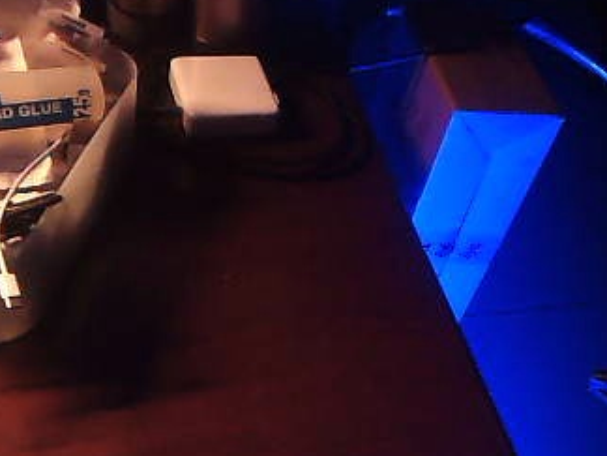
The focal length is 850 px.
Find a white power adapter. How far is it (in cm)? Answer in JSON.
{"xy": [223, 92], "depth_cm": 71.2}
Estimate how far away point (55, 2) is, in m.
0.600
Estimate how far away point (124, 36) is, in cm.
76.5
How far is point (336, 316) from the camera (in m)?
0.617
